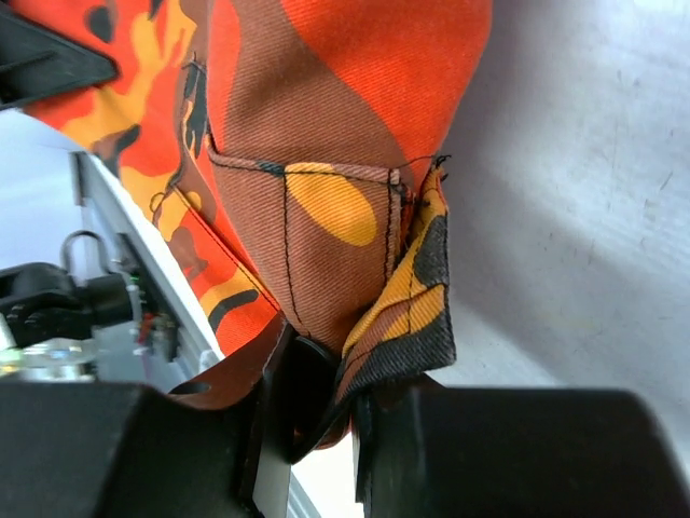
<question>Estimate how far from the lens the spot at pixel (485, 217) is. Measure in mm.</question>
<answer>156 mm</answer>
<question>is the spot at pixel (298, 253) further away than 55 mm from cam
Write 1 for yes and 0 for no.</question>
<answer>1</answer>
<question>How far does the camera sit from the spot at pixel (238, 500)? Measure in mm.</question>
<answer>64 mm</answer>
